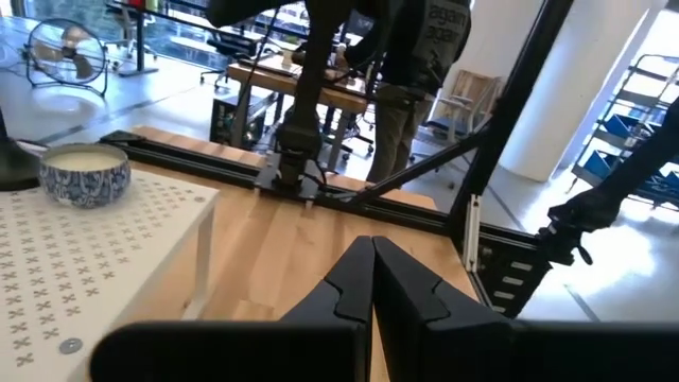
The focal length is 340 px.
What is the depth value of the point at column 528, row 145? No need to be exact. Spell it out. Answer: fourteen feet
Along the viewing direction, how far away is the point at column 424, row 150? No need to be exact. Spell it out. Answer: twelve feet
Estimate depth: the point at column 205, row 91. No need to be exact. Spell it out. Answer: fifteen feet
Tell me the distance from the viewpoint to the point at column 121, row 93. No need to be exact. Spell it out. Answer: twelve feet
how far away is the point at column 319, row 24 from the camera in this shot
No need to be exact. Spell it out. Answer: two feet
